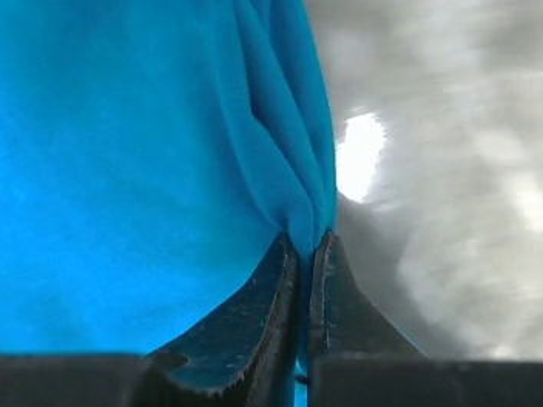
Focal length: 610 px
- At what distance from the camera does the point at 485,31 appear (mm)?
- About 151 millimeters.
- From this vantage point, how far off is the point at 138,178 (mm)?
- About 148 millimeters.
- What distance separates the point at 139,190 from the camera (mm)?
- About 149 millimeters.
